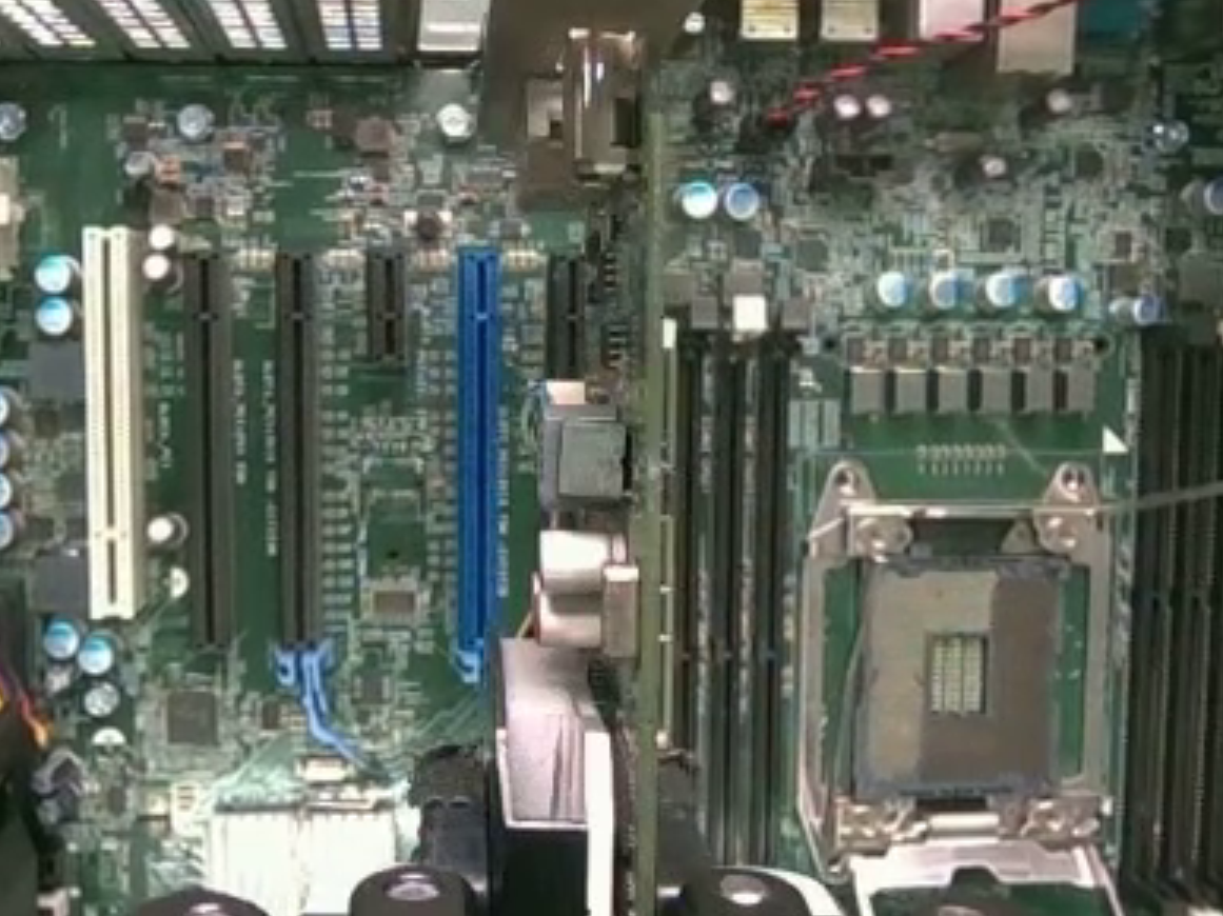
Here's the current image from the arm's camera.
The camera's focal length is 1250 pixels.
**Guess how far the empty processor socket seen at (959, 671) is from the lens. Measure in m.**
0.299 m

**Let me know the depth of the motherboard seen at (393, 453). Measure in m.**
0.287 m

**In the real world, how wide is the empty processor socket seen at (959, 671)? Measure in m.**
0.047 m

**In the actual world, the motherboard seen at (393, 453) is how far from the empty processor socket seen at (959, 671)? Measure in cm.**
14.6 cm

